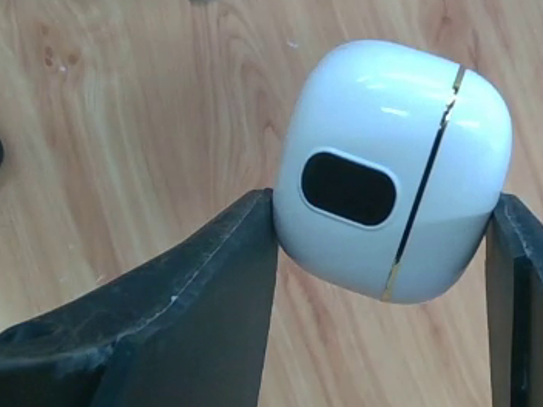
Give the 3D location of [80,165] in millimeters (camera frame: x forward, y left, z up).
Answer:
(342, 90, 19)

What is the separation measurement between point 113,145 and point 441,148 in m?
0.257

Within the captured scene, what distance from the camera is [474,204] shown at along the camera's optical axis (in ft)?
0.400

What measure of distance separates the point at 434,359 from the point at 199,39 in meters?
0.241

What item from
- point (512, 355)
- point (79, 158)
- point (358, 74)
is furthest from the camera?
point (79, 158)

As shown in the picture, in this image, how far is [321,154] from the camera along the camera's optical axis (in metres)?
0.125

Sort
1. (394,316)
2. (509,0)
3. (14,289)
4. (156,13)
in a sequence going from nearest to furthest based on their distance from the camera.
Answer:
1. (14,289)
2. (156,13)
3. (394,316)
4. (509,0)

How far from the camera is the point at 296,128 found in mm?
128

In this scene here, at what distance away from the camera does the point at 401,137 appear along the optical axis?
0.120 meters

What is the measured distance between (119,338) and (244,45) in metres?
0.334

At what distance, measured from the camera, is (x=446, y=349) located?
421 mm

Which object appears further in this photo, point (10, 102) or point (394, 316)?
point (394, 316)

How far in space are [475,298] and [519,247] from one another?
0.355 metres

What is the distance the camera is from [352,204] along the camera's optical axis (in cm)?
12.6

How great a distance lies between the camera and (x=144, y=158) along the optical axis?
357 mm

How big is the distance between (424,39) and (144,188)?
233 mm

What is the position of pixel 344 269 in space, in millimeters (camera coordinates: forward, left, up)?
(133, -15, -13)

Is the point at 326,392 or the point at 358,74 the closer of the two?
the point at 358,74

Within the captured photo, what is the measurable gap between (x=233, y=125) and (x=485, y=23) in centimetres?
24.1

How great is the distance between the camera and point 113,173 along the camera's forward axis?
1.145 ft

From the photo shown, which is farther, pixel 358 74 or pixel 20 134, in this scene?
pixel 20 134

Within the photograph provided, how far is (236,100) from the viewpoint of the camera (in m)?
0.386

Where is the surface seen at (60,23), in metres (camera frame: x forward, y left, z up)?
(0.350, 0.104, 0.091)
